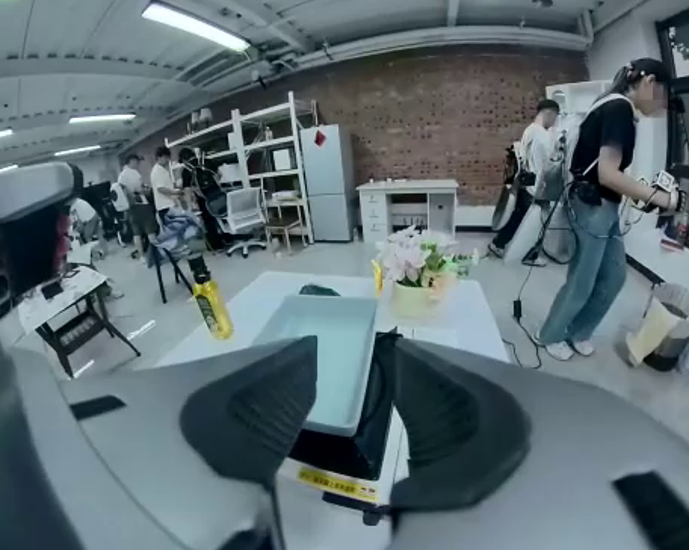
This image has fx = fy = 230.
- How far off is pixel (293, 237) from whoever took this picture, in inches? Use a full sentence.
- The distance between the lens and pixel (293, 237) is 139.7 in.
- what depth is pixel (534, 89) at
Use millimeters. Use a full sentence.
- Pixel (534, 89) lies at roughly 1745 mm from the camera.
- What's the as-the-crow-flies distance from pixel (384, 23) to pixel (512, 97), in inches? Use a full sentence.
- The 3D distance between pixel (384, 23) and pixel (512, 97) comes to 76.5 in.
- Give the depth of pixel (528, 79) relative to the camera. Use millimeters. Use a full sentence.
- Pixel (528, 79) sits 1703 mm from the camera.
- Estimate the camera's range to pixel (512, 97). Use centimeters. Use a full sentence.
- Measured from the camera, pixel (512, 97) is 190.6 cm away.
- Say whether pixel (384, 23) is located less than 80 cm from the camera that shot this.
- No
